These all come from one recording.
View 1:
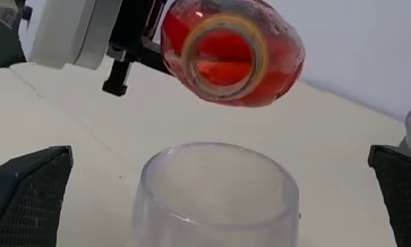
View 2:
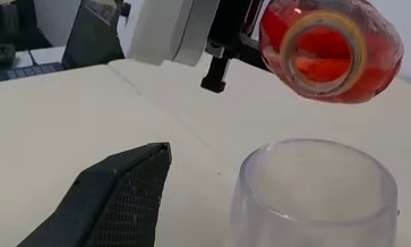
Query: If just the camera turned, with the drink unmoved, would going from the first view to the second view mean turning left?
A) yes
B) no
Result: A
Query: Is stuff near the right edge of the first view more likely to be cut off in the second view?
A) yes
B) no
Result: A
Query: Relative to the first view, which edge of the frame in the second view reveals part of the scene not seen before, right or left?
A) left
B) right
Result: A
